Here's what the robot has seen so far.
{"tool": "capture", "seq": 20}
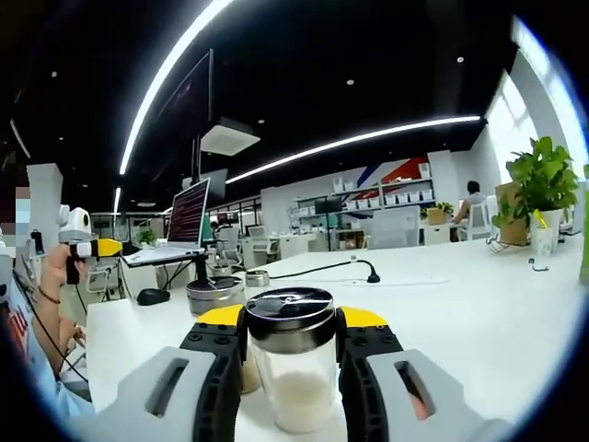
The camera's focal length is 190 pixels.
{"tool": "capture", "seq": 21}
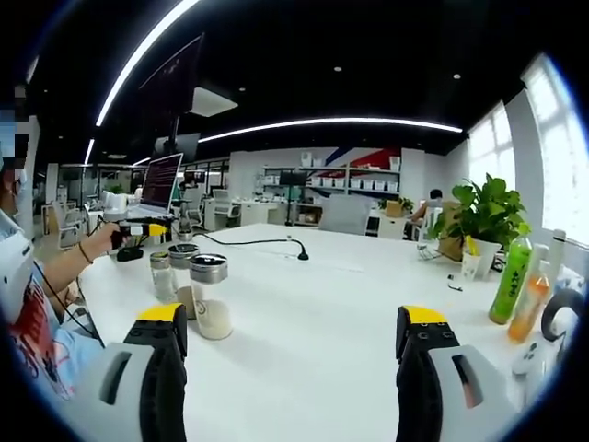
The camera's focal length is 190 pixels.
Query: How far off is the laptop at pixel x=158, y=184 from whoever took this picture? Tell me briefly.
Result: 0.69 m.
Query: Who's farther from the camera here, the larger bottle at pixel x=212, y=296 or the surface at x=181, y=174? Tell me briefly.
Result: The surface at x=181, y=174, it's more distant.
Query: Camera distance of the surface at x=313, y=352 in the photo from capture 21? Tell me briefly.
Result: Maybe 0.23 m.
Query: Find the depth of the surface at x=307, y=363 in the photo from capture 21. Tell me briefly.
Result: Around 0.20 m.
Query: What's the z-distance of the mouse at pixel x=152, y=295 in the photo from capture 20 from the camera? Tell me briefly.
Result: Estimated at 0.38 m.
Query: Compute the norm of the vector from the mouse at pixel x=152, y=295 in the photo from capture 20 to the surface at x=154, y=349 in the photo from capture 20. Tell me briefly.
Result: Looks like 0.25 m.
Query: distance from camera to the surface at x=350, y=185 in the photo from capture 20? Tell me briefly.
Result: The depth is 5.18 m.
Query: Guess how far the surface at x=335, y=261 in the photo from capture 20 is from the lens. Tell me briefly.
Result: Close to 0.87 m.
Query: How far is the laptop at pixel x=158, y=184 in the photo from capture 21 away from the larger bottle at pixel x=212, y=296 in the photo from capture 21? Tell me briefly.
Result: It's about 0.71 m.
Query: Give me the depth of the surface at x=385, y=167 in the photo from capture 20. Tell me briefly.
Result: Its depth is about 4.64 m.
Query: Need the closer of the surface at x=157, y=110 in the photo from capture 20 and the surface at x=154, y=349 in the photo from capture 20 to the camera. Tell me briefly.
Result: The surface at x=154, y=349 in the photo from capture 20 sits closer.
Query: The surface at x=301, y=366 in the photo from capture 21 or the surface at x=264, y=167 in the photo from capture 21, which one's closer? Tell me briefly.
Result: The surface at x=301, y=366 in the photo from capture 21 is closer.
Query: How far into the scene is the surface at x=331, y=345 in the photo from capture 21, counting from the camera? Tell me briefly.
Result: 0.24 m or so.
